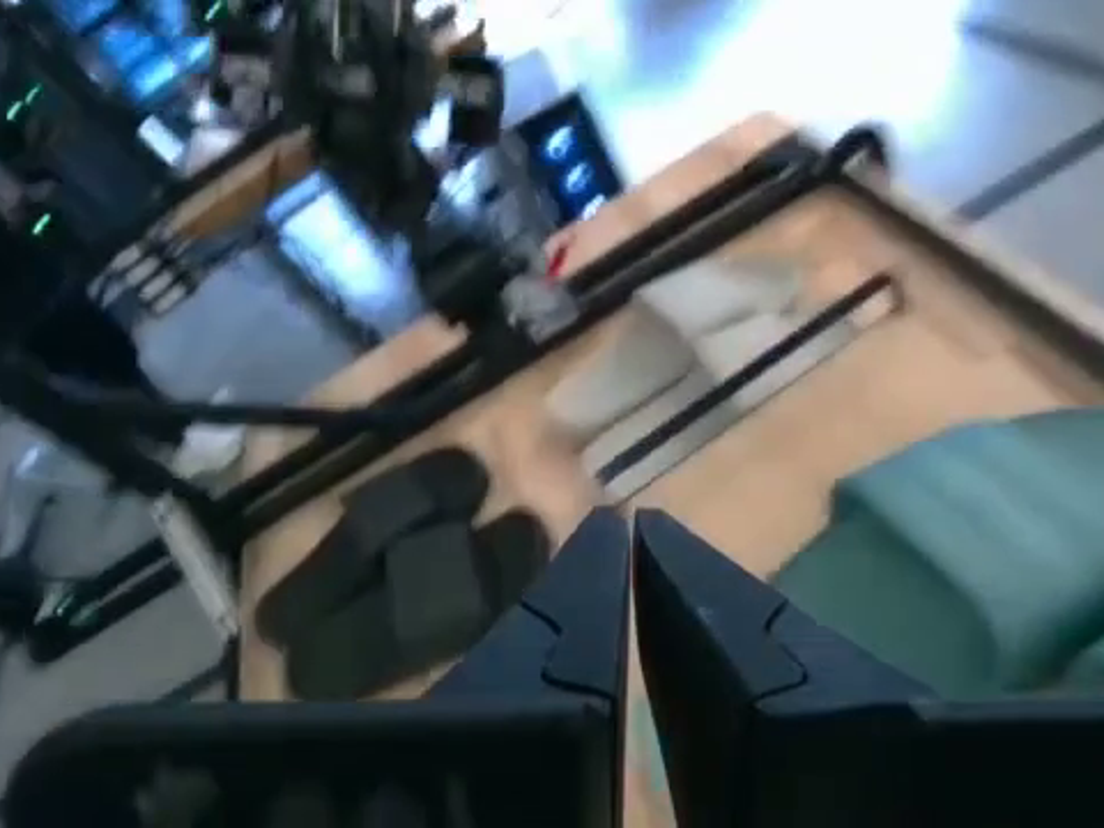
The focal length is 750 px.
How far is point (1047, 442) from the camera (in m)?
0.301
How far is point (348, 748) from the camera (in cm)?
3.5
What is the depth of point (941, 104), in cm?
215.5
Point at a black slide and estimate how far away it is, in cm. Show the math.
Position in the image: (422, 495)
Opposite edges: (259, 606), (479, 460)
Apparent span = √((479 - 259)² + (606 - 460)²) = 264 px
Real span ≈ 25.0 cm
Depth = focal length × real span / apparent span = 750 × 25.0 / 264 = 71.0 cm
